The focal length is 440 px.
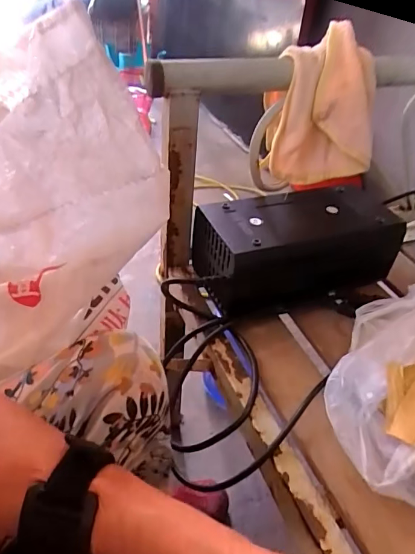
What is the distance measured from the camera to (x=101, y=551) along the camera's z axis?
21.1 centimetres

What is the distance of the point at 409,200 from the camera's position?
0.622 m

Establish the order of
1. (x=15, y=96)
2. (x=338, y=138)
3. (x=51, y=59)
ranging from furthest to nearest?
(x=338, y=138) → (x=15, y=96) → (x=51, y=59)

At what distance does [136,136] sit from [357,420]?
0.282 metres

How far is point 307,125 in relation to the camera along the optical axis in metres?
0.443

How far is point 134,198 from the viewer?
337 mm

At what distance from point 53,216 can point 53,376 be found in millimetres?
133

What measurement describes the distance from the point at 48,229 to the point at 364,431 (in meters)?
0.304

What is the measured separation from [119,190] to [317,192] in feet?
0.880

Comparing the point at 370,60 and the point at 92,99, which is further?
the point at 370,60

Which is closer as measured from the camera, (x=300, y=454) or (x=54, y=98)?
(x=54, y=98)

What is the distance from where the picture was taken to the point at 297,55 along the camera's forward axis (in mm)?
414

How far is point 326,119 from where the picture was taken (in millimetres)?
448

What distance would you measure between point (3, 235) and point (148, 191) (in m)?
0.134

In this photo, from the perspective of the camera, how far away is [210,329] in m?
0.455

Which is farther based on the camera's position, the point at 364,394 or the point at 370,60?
the point at 370,60

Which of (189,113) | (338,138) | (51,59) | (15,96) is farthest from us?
(338,138)

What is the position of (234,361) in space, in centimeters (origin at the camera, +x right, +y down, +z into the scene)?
(2.6, 8.1, 42.1)

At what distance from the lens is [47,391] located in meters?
0.285

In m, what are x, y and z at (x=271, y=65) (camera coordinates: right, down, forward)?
(0.058, -0.192, 0.398)

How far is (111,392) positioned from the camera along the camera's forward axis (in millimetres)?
283

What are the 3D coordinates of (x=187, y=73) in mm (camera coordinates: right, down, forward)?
(-17, -175, 377)

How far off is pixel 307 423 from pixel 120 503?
0.201 metres
